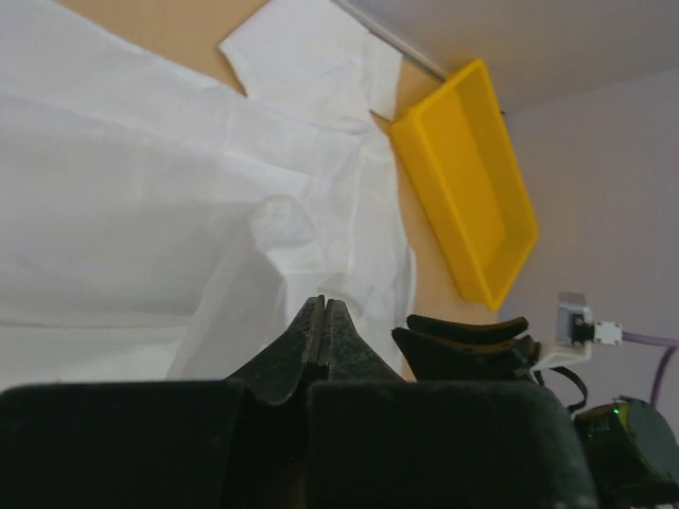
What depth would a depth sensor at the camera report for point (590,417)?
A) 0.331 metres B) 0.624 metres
A
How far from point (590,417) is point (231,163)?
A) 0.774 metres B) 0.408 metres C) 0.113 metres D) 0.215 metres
B
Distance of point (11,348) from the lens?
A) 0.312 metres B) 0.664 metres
A
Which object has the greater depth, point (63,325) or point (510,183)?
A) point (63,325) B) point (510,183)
B
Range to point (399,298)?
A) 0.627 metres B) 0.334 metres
A
